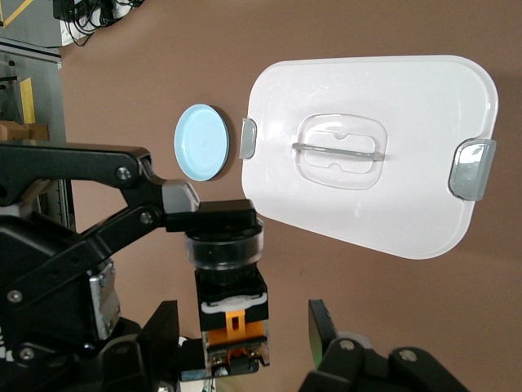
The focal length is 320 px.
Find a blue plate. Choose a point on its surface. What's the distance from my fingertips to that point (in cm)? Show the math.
Where the fingertips would meet: pixel (242, 312), depth ~ 16.4 cm
Blue plate: pixel (201, 134), depth ~ 76.8 cm
Ahead = object depth - fingertip depth = 76.8 - 16.4 = 60.4 cm
Right of the fingertips ~ -13.8 cm
Down from the fingertips ~ -21.3 cm
Distance = sqrt(ahead**2 + right**2 + down**2) = sqrt(60.4**2 + (-13.8)**2 + (-21.3)**2) = 65.5 cm
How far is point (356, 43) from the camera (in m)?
0.542
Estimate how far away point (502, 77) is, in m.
0.434
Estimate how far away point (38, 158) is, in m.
0.115
